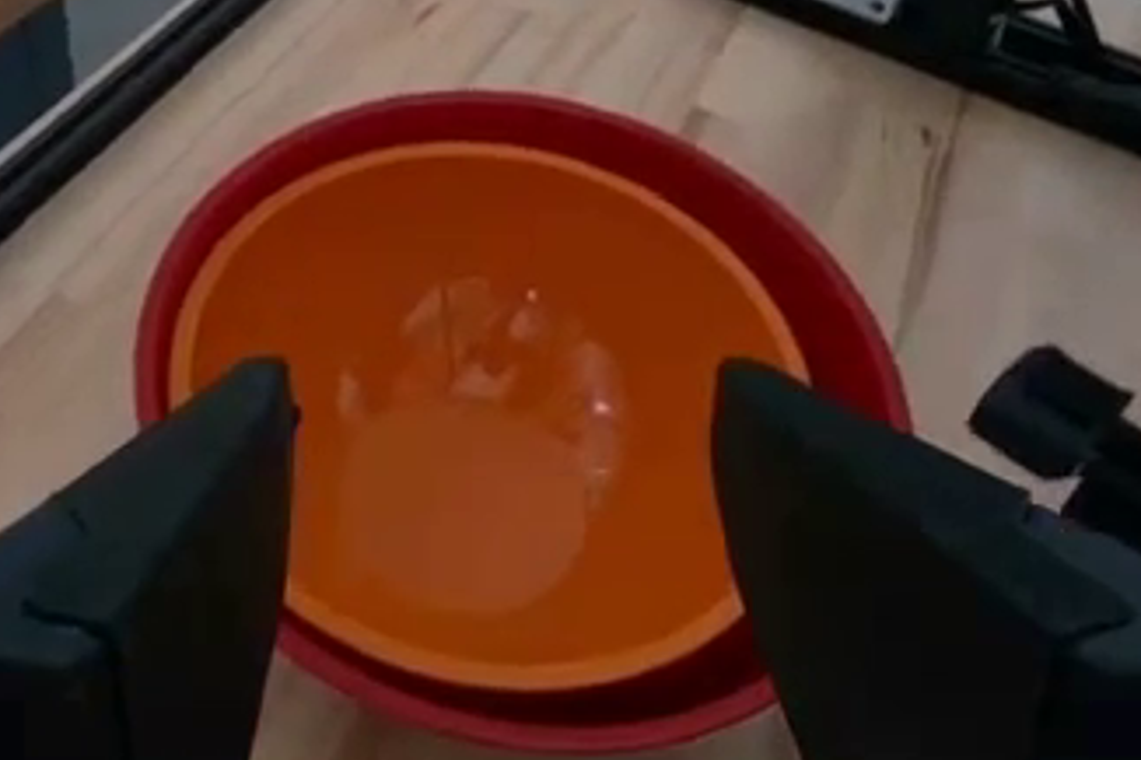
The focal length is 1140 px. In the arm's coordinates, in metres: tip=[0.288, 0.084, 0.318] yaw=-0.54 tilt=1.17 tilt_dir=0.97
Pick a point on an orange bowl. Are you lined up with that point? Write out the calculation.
Orange bowl: pixel (470, 422)
Where the gripper would land if it went straight down: below the picture
Gap right in the picture ≈ 0.043 m
Gap up in the picture ≈ 0.214 m
Picture right, in the arm's axes = (cos(yaw), sin(yaw)) = (cos(-0.54), sin(-0.54)) = (0.858, -0.514)
Picture up, in the arm's axes = (-sin(yaw), cos(yaw)) = (0.514, 0.858)
Move = gap right × picture right + gap up × picture up = 0.043 × (0.858, -0.514) + 0.214 × (0.514, 0.858) = (0.147, 0.162) m
Target = tip + move = (0.288, 0.084) + (0.147, 0.162) = (0.435, 0.246) m
Length of the move = √(0.147² + 0.162²) = 0.219 m
Lined up (within 0.02 m)? 0.219 ≥ 0.02, so no
